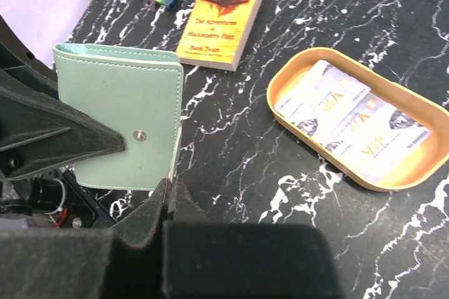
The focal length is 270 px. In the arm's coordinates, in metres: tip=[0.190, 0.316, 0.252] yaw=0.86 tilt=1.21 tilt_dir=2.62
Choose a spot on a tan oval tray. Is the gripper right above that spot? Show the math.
Tan oval tray: at (426, 159)
Going straight down, the gripper lands at: (258, 212)
Error right in the picture ≈ 0.183 m
Error up in the picture ≈ 0.047 m
Picture right, in the arm's axes = (cos(yaw), sin(yaw)) = (cos(0.86), sin(0.86)) = (0.652, 0.758)
Picture up, in the arm's axes = (-sin(yaw), cos(yaw)) = (-0.758, 0.652)
Move = error right * picture right + error up * picture up = 0.183 * (0.652, 0.758) + 0.047 * (-0.758, 0.652) = (0.084, 0.169) m
Target = tip + move = (0.190, 0.316) + (0.084, 0.169) = (0.274, 0.485) m
Distance to move = sqrt(0.084^2 + 0.169^2) = 0.189 m
Lined up (within 0.02 m)? 0.189 >= 0.02, so no
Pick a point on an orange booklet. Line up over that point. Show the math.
Orange booklet: at (221, 21)
Going straight down, the gripper lands at: (258, 212)
Error right in the picture ≈ -0.025 m
Error up in the picture ≈ 0.293 m
Picture right, in the arm's axes = (cos(yaw), sin(yaw)) = (cos(0.86), sin(0.86)) = (0.652, 0.758)
Picture up, in the arm's axes = (-sin(yaw), cos(yaw)) = (-0.758, 0.652)
Move = error right * picture right + error up * picture up = -0.025 * (0.652, 0.758) + 0.293 * (-0.758, 0.652) = (-0.238, 0.172) m
Target = tip + move = (0.190, 0.316) + (-0.238, 0.172) = (-0.048, 0.488) m
Distance to move = sqrt((-0.238)^2 + 0.172^2) = 0.294 m
Lined up before the move (within 0.02 m)? 0.294 >= 0.02, so no
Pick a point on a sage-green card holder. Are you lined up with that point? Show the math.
Sage-green card holder: at (120, 81)
Going straight down, the gripper lands at: (258, 212)
Error right in the picture ≈ -0.025 m
Error up in the picture ≈ 0.061 m
Picture right, in the arm's axes = (cos(yaw), sin(yaw)) = (cos(0.86), sin(0.86)) = (0.652, 0.758)
Picture up, in the arm's axes = (-sin(yaw), cos(yaw)) = (-0.758, 0.652)
Move = error right * picture right + error up * picture up = -0.025 * (0.652, 0.758) + 0.061 * (-0.758, 0.652) = (-0.063, 0.021) m
Target = tip + move = (0.190, 0.316) + (-0.063, 0.021) = (0.127, 0.337) m
Distance to move = sqrt((-0.063)^2 + 0.021^2) = 0.066 m
Lined up (within 0.02 m)? 0.066 >= 0.02, so no
